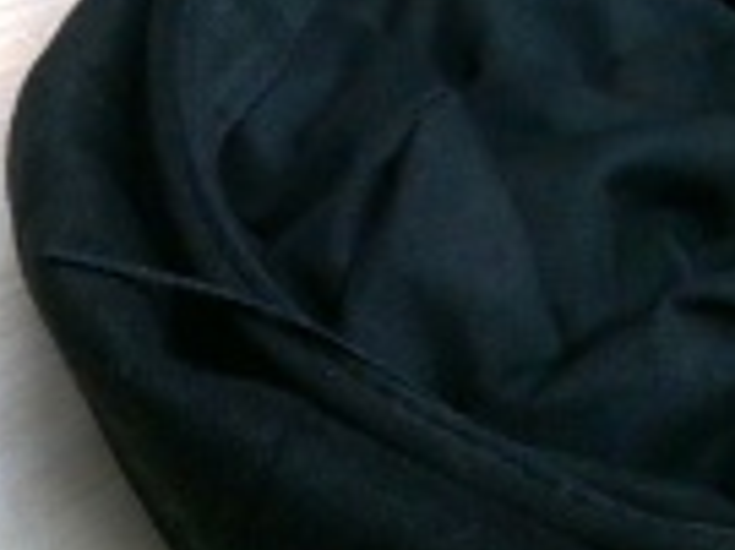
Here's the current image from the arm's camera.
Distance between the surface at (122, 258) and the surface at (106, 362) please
About 1.9 cm.
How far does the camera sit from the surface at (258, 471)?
About 16.1 cm.
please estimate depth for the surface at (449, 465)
About 15.9 cm.
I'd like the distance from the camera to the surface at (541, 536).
About 15.3 cm.
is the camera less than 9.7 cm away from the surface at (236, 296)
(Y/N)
N.
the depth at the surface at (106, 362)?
About 17.1 cm.
